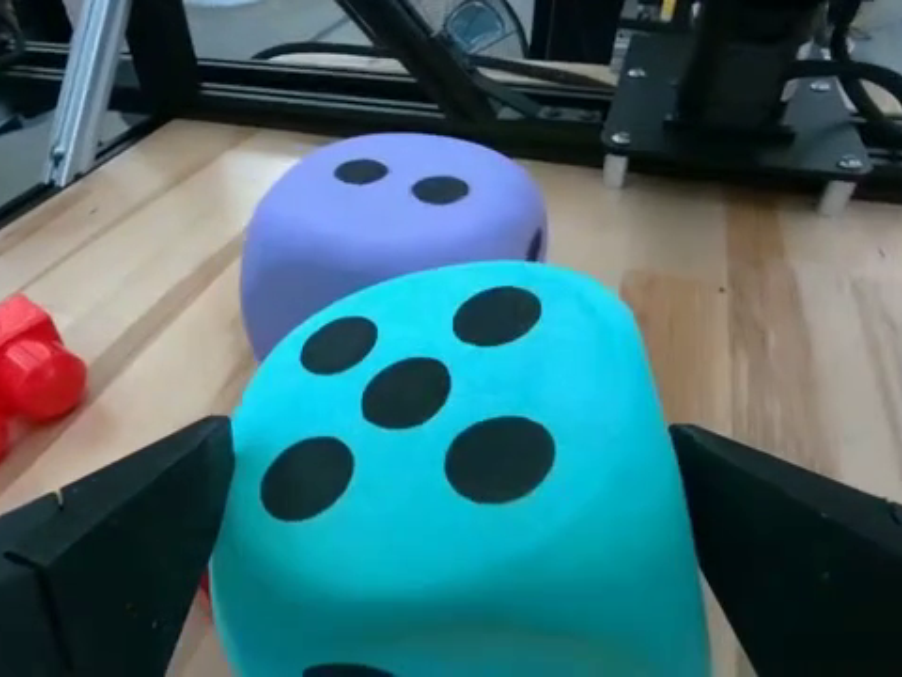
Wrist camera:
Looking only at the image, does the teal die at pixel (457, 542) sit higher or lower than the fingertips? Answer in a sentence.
In the image, the teal die at pixel (457, 542) appears lower than the fingertips.
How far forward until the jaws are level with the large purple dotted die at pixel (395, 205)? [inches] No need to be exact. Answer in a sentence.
The fingertips would draw level with the large purple dotted die at pixel (395, 205) after a forward move of 3 in.
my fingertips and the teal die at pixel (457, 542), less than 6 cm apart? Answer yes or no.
Yes.
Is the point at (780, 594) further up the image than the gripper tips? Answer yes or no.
No.
